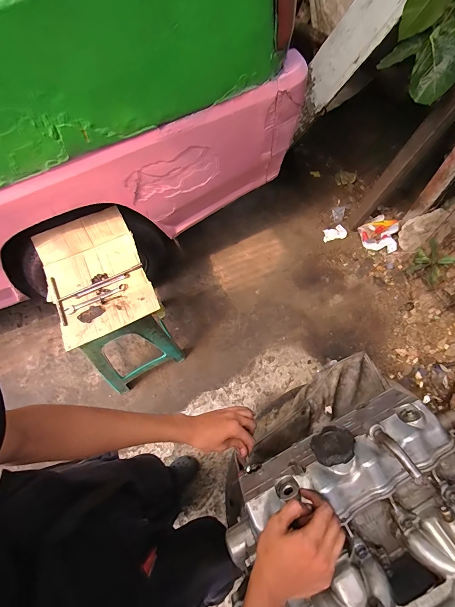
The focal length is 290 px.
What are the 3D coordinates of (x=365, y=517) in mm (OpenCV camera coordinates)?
(192, 298, 404)

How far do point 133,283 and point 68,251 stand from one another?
271mm

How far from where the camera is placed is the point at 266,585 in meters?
0.346

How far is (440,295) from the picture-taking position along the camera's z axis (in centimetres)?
127.0

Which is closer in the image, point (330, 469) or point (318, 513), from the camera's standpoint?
point (318, 513)

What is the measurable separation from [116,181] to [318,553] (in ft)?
3.146

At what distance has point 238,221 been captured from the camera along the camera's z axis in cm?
166.4

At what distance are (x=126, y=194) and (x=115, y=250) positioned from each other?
198 millimetres

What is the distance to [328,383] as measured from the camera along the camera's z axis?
0.681m

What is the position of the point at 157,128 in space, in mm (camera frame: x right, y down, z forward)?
(-195, -484, 804)

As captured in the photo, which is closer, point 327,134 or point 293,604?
point 293,604

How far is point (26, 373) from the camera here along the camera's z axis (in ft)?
4.419

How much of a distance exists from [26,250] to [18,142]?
0.405 m

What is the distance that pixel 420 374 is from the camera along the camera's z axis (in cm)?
122.1

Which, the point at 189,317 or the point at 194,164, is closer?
the point at 194,164

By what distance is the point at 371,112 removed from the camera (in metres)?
1.528

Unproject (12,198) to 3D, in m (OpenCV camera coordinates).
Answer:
(-0.591, -0.289, 0.799)

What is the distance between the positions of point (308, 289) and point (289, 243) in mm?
285

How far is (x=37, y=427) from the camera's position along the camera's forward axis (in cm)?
35.3

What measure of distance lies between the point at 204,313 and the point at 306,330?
498 mm

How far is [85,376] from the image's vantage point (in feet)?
4.279

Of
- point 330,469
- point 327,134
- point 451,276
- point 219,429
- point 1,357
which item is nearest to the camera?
point 330,469

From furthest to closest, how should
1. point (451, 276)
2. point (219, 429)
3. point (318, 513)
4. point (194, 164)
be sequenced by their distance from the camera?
point (451, 276) > point (194, 164) > point (219, 429) > point (318, 513)
